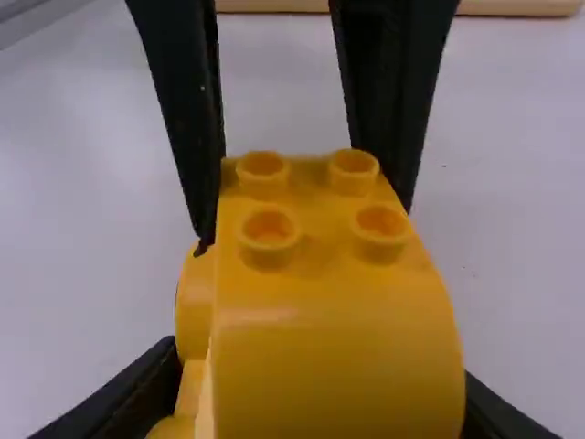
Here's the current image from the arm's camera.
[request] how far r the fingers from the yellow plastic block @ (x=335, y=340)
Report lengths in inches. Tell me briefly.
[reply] Right now, the yellow plastic block @ (x=335, y=340) is 1.8 inches from the gripper tips.
